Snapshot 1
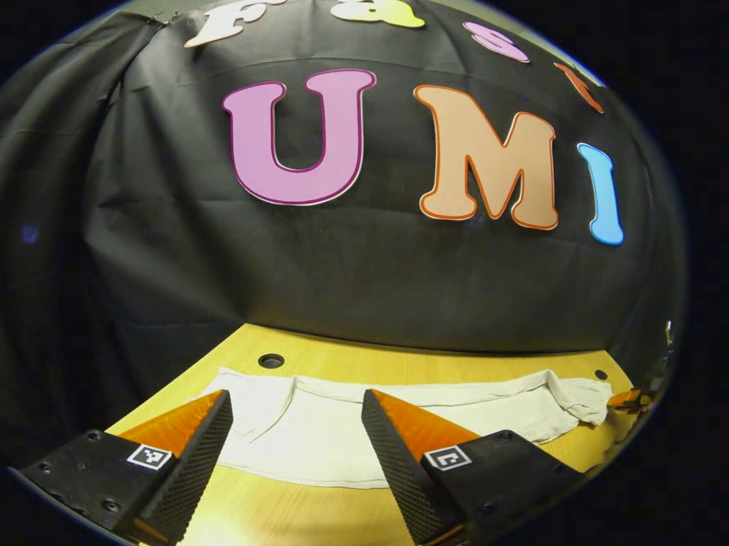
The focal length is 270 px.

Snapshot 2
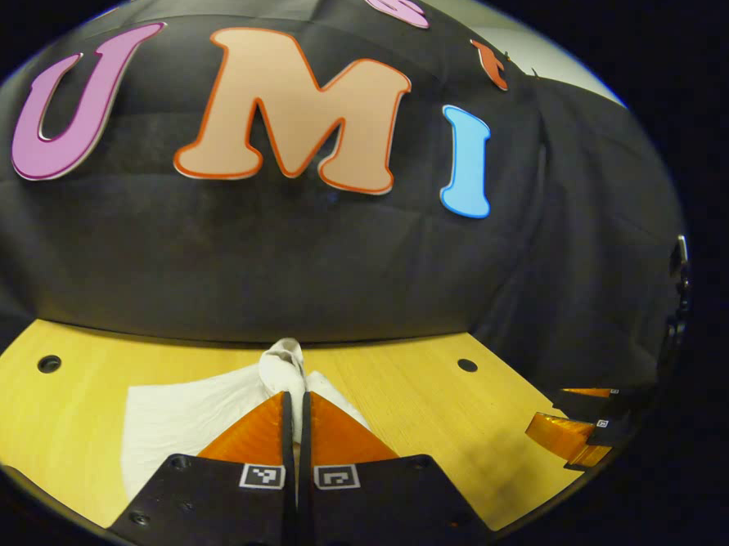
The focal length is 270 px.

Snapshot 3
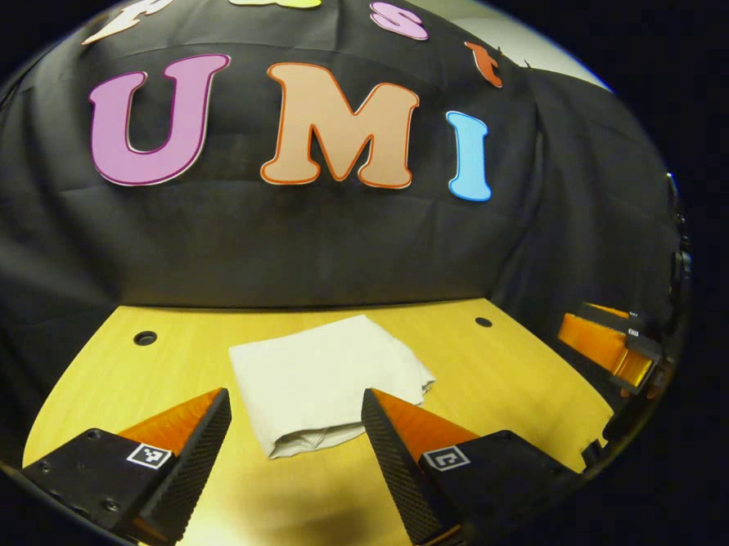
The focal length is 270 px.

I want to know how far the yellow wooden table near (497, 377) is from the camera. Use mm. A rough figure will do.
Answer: 430
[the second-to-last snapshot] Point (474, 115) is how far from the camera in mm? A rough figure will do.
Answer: 383
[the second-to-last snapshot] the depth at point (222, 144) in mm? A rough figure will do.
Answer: 234
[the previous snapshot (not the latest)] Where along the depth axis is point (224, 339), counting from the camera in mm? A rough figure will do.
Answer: 371
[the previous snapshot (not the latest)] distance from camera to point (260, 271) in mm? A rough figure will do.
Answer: 337
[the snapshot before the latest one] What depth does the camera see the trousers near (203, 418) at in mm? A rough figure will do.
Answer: 214
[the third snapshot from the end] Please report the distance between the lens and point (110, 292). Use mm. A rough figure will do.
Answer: 443
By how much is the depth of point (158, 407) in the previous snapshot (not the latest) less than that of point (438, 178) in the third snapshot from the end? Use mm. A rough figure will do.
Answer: 198
